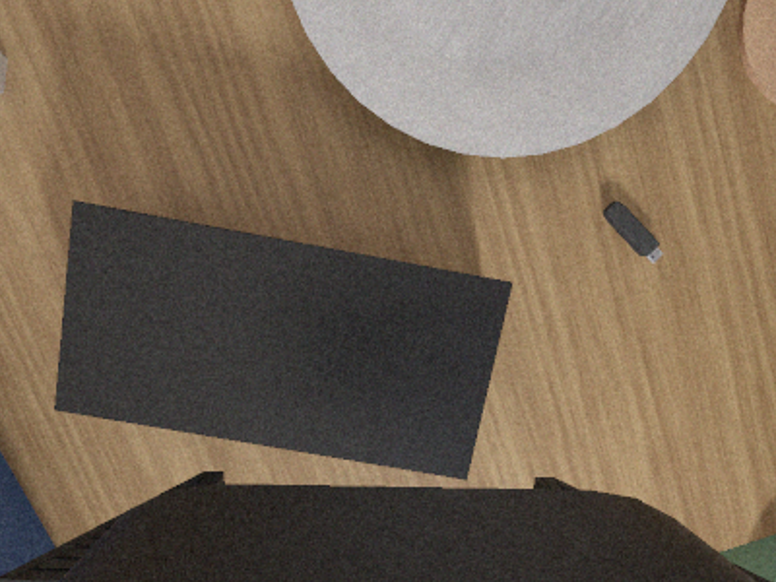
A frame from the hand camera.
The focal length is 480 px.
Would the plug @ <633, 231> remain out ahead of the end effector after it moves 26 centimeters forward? no
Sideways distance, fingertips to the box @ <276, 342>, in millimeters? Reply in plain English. The TCP must translate sideways to align with the box @ <276, 342>, by 47 millimeters left.
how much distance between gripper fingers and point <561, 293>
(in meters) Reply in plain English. Measured at the fingertips, my distance to point <561, 293> is 0.198 meters.
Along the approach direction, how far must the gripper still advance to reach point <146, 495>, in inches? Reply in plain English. The gripper's remaining advance to be level with point <146, 495> is 5.8 inches.
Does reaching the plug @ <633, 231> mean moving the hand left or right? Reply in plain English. To grasp the plug @ <633, 231>, the jaws have to slide right.
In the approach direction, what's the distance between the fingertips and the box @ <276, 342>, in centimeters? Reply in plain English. Along where the gripper points, the separation between its tips and the box @ <276, 342> is 9.3 centimeters.
